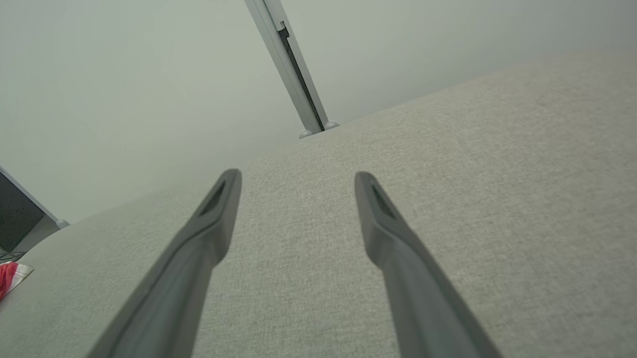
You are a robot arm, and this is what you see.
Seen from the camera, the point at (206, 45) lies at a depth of 60.2 centimetres.
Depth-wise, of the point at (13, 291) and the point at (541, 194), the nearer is the point at (541, 194).
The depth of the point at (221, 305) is 22.3 centimetres.
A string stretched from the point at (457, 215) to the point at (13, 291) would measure 60.2 centimetres.
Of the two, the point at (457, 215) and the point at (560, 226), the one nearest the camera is the point at (560, 226).
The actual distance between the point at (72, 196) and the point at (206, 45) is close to 72.5 centimetres.
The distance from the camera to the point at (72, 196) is 88.3 centimetres.
